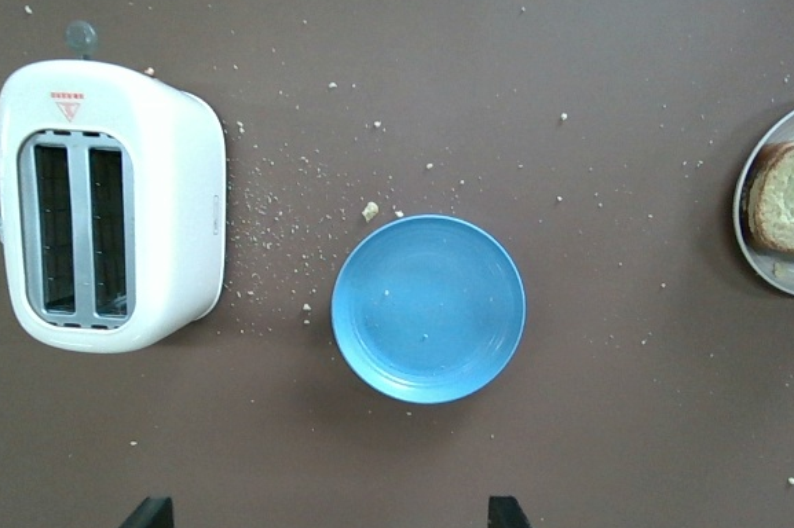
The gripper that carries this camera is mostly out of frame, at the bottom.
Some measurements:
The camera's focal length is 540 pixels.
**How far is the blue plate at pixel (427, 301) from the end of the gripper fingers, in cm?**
Estimated at 40.9 cm.

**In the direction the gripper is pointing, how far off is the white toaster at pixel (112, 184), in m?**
0.261 m ahead.

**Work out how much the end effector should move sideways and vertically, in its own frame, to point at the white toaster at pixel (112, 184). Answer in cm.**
Shift 18.8 cm left and 13.5 cm up.

